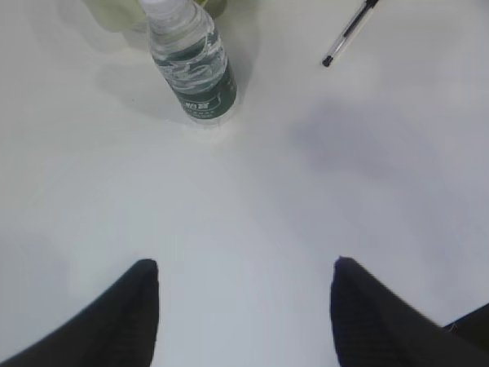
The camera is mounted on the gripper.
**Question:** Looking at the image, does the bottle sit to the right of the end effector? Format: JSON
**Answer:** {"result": false}

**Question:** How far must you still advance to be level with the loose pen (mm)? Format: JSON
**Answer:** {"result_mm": 358}

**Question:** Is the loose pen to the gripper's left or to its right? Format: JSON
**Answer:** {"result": "right"}

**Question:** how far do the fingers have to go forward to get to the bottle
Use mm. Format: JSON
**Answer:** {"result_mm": 222}

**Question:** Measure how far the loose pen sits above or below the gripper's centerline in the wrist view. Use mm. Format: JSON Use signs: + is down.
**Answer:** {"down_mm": -68}

